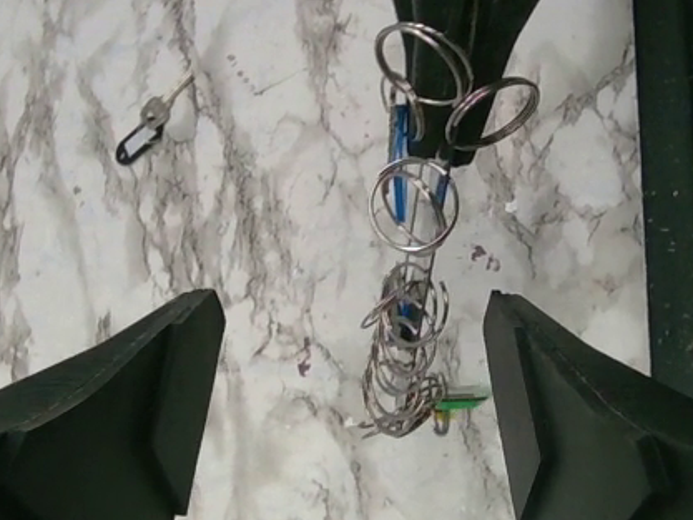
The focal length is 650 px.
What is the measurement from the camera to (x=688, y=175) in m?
0.350

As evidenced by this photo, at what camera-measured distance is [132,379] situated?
101mm

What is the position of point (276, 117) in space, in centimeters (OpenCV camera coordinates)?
(-4.8, -10.0, 45.3)

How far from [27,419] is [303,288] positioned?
0.352 meters

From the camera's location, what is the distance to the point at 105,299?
1.649 ft

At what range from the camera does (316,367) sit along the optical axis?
16.70 inches

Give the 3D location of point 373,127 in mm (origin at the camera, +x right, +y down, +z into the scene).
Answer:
(18, -87, 421)

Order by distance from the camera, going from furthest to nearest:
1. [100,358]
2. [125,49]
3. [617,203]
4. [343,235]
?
[125,49] → [343,235] → [617,203] → [100,358]

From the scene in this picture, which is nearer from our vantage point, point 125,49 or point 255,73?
point 255,73

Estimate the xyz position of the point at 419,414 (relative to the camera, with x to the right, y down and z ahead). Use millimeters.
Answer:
(22, 47, 199)

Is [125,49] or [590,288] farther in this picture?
[125,49]

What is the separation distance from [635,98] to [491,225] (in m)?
0.108

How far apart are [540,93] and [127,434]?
1.092ft

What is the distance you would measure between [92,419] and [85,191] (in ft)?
1.549

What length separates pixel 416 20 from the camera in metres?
0.140

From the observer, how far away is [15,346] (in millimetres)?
538

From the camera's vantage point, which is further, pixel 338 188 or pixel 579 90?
pixel 338 188

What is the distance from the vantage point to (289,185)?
1.455 ft

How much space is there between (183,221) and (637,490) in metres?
0.442

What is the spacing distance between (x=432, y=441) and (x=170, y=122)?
0.977ft

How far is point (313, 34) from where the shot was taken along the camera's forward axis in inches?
17.58

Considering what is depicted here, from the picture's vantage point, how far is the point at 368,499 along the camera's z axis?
402 millimetres

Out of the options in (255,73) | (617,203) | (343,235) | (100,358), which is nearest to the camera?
(100,358)
